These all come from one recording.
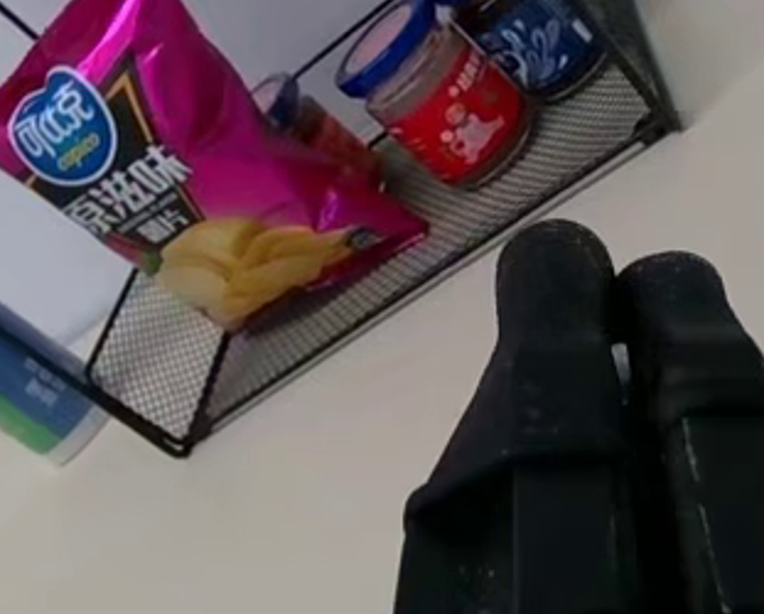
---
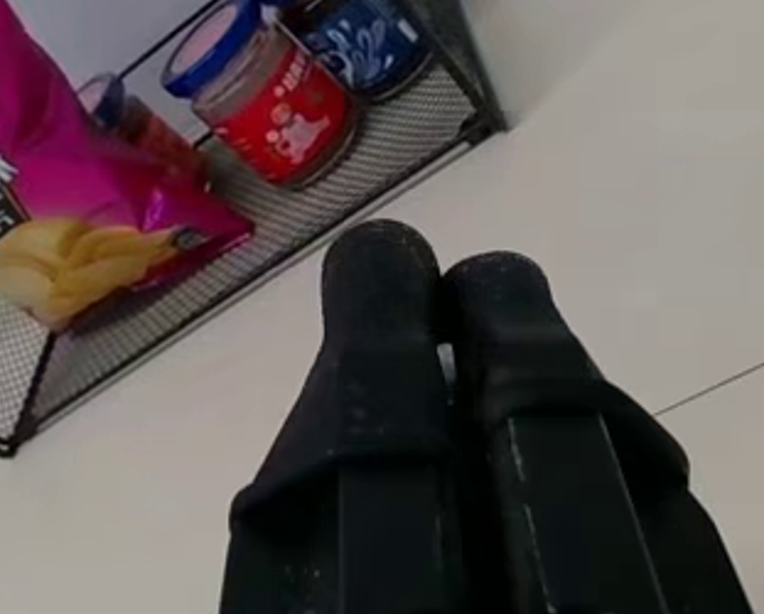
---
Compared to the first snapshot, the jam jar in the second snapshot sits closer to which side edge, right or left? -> left
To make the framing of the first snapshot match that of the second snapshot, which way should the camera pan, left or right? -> right
